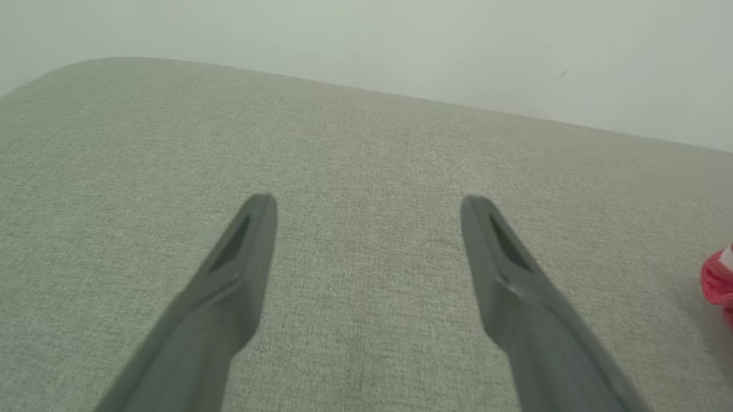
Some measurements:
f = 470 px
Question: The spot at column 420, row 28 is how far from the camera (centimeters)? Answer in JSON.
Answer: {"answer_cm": 60.4}

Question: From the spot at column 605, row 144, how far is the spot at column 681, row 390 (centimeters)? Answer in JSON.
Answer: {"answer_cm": 26.1}

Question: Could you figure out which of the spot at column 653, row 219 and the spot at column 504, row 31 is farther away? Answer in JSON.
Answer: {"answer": "spot at column 504, row 31"}

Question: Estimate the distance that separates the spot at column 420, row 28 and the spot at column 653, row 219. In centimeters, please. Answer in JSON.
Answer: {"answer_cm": 39.6}

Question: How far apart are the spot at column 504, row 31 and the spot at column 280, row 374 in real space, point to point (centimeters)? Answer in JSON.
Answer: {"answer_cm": 55.3}

